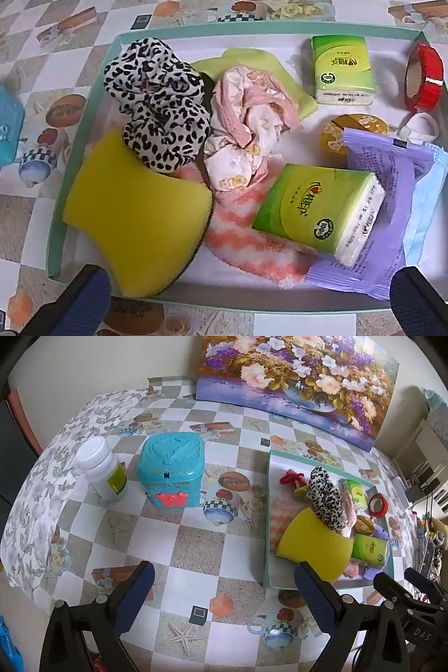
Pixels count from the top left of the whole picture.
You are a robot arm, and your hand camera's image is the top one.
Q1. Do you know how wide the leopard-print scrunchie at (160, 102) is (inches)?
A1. 2.1 inches.

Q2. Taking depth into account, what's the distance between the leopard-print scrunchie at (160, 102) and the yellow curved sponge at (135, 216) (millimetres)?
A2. 74 millimetres.

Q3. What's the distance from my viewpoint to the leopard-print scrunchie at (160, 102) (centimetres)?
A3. 20.8 centimetres.

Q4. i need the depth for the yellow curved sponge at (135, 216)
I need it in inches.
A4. 7.3 inches.

